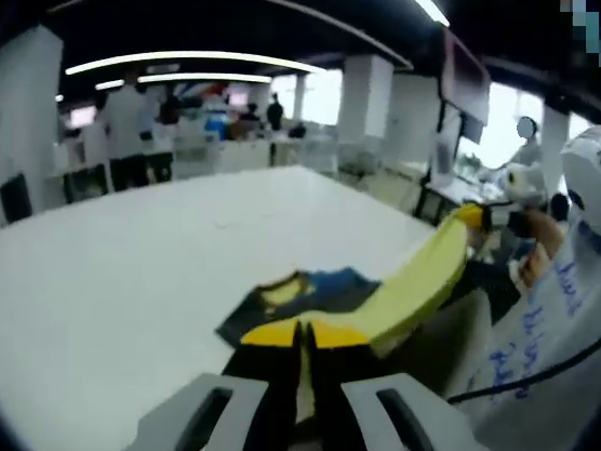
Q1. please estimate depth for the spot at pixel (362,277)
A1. 0.54 m

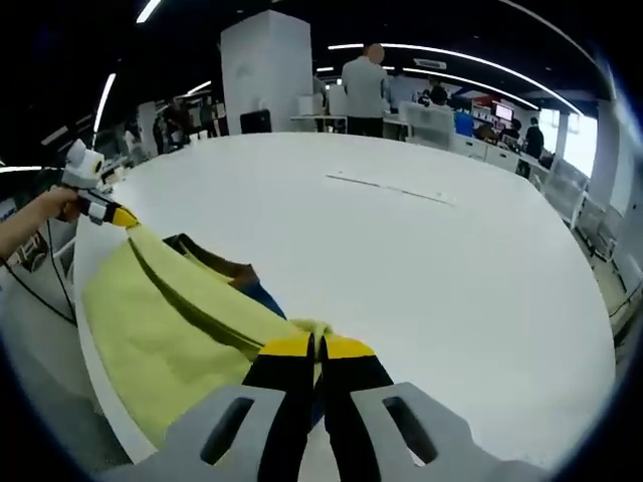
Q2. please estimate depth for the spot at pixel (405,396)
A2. 0.05 m

